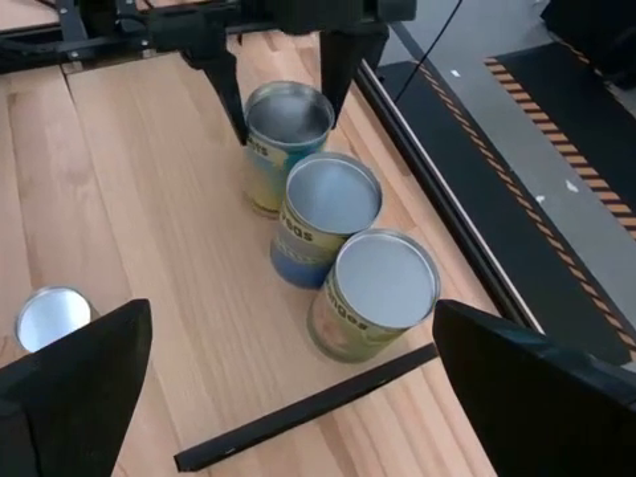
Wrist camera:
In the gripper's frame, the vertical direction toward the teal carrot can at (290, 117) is up.
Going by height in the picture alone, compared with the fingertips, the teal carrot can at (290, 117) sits higher.
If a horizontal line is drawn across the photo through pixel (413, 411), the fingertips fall above it.
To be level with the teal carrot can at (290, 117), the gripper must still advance 0.247 m.
